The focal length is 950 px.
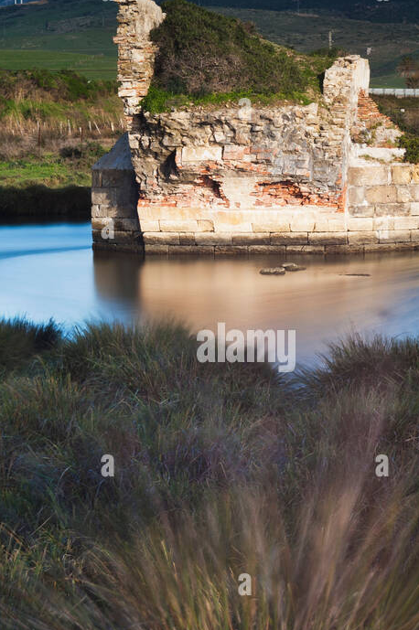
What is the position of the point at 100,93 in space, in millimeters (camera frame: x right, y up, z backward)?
(-5819, 11784, -52270)

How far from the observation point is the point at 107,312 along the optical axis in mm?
16226

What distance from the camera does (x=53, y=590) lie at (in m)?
3.52

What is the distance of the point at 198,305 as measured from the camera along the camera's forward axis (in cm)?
1693

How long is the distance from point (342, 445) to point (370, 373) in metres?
2.88

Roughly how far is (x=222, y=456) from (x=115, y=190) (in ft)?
60.6

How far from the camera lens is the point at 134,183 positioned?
2289cm

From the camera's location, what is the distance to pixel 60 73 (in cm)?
5360

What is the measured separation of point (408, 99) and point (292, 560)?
48.2 m

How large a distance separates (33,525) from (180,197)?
57.4ft

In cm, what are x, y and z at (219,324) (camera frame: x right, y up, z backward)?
(14, -14, -1415)

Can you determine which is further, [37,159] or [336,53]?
[37,159]

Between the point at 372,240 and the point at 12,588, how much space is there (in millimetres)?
18971

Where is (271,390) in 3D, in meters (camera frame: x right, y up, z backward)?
(0.51, -0.63, -7.87)

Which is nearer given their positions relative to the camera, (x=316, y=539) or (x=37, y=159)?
(x=316, y=539)

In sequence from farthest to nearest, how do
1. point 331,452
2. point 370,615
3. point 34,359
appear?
1. point 34,359
2. point 331,452
3. point 370,615

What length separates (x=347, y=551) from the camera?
3910 millimetres

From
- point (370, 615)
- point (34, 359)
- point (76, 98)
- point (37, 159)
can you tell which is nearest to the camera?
point (370, 615)

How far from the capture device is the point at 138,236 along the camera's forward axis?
2278 cm

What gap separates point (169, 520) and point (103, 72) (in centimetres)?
7672

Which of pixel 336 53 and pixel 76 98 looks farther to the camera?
pixel 76 98

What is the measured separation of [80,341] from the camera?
9.49m

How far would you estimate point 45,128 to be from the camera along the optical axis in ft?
149
